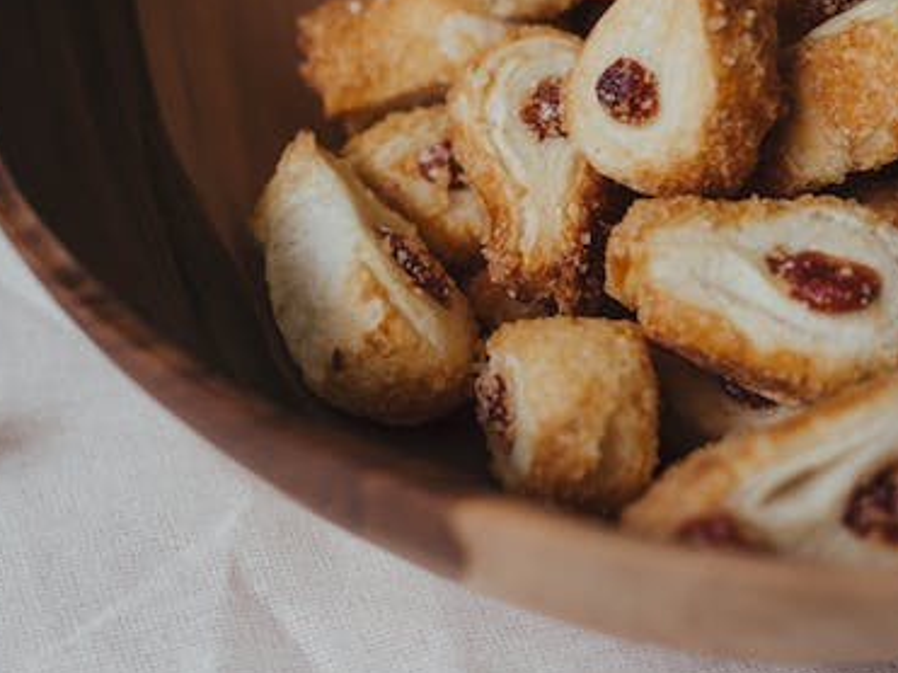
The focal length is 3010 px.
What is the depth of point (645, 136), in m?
0.49
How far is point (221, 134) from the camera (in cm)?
56.0
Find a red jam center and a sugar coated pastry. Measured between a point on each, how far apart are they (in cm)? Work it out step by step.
Red jam center: at (826, 279), depth ≈ 46.5 cm
Sugar coated pastry: at (850, 482), depth ≈ 42.9 cm
Offset in the image plane ≈ 2.6 cm
Depth offset = 46.5 - 42.9 = 3.6 cm
Total distance = √(offset in the image plane² + depth offset²) = √(2.6² + 3.6²) = 4.4 cm
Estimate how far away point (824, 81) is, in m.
0.49
